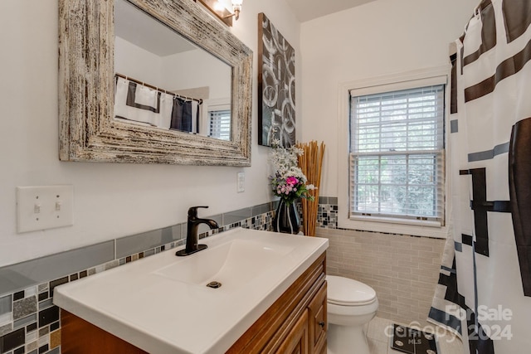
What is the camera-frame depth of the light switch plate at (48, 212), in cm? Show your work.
Edges: (16, 209), (73, 209)
True span across the line of sight ≈ 15.8 cm
Span in the image = 73 - 16 = 57 px
Focal length ≈ 250 px
Distance = focal length × true span / span in the image = 250 × 15.8 / 57 = 69.3 cm
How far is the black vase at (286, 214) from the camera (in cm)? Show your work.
Edges: (282, 198), (282, 232)
True span across the line of sight ≈ 25.3 cm
Span in the image = 232 - 198 = 34 px
Distance = focal length × true span / span in the image = 250 × 25.3 / 34 = 186.0 cm
